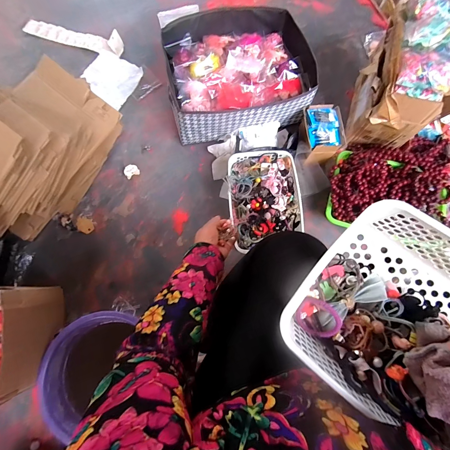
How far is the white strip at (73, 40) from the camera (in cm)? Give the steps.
Opposite edges: (22, 28), (124, 46)
Physical size ≈ 37.6 cm
Apparent size = √((124 - 22)² + (46 - 28)²) = 104 px
Focal length ≈ 260 px
Distance = focal length · physical size / apparent size = 260 · 37.6 / 104 = 94.0 cm
